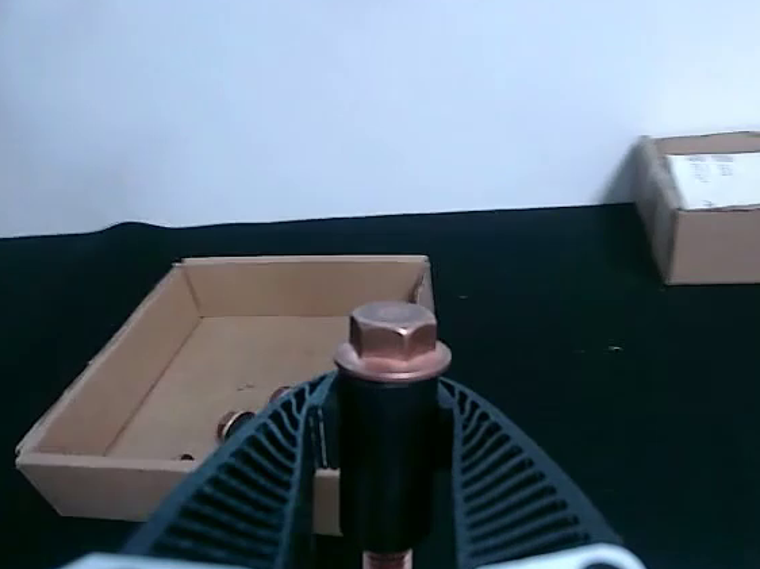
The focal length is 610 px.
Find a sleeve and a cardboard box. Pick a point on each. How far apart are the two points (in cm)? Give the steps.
Sleeve: at (382, 457), depth ≈ 11.7 cm
Cardboard box: at (110, 489), depth ≈ 27.6 cm
Gap across the image ≈ 14.5 cm
Depth gap = 27.6 - 11.7 = 15.9 cm
Distance = sqrt(gap across the image^2 + depth gap^2) = sqrt(14.5^2 + 15.9^2) = 21.5 cm
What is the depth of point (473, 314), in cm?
38.3
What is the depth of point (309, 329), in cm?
39.3
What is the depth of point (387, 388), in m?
0.113
